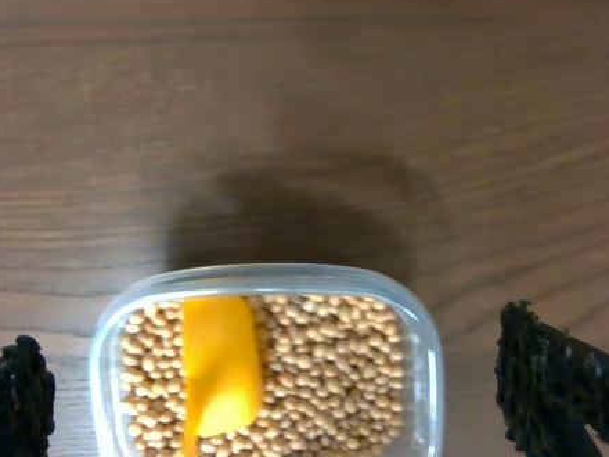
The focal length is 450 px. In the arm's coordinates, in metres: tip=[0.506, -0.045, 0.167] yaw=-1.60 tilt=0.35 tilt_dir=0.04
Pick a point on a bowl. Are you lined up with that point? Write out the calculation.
Bowl: pixel (253, 279)
Spot straight below the gripper: (265, 264)
Gap right in the image ≈ -0.005 m
Gap up in the image ≈ -0.006 m
Image right, in the arm's axes = (cos(yaw), sin(yaw)) = (cos(-1.60), sin(-1.60)) = (-0.029, -1.000)
Image up, in the arm's axes = (-sin(yaw), cos(yaw)) = (1.000, -0.029)
Move = gap right * image right + gap up * image up = -0.005 * (-0.029, -1.000) + (-0.006) * (1.000, -0.029) = (-0.006, 0.005) m
New position = tip + move = (0.506, -0.045) + (-0.006, 0.005) = (0.500, -0.040) m
Distance to move = sqrt((-0.006)^2 + 0.005^2) = 0.008 m
Lined up (within 0.02 m)? 0.008 < 0.02, so yes
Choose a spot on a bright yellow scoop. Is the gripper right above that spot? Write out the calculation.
Bright yellow scoop: pixel (220, 351)
Spot straight below the gripper: (265, 264)
Gap right in the image ≈ -0.019 m
Gap up in the image ≈ -0.037 m
Image right, in the arm's axes = (cos(yaw), sin(yaw)) = (cos(-1.60), sin(-1.60)) = (-0.029, -1.000)
Image up, in the arm's axes = (-sin(yaw), cos(yaw)) = (1.000, -0.029)
Move = gap right * image right + gap up * image up = -0.019 * (-0.029, -1.000) + (-0.037) * (1.000, -0.029) = (-0.036, 0.020) m
New position = tip + move = (0.506, -0.045) + (-0.036, 0.020) = (0.470, -0.025) m
Distance to move = sqrt((-0.036)^2 + 0.020^2) = 0.041 m
Lined up (within 0.02 m)? 0.041 >= 0.02, so no
